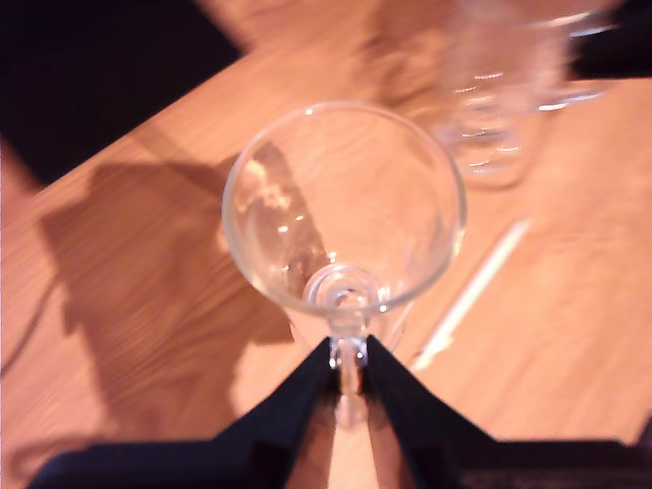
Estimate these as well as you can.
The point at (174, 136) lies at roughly 340 mm from the camera.
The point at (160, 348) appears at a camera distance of 302 mm.
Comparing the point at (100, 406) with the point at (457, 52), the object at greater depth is the point at (457, 52).
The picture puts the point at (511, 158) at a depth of 383 mm.
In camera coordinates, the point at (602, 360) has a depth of 353 mm.
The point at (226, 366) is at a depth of 307 mm.
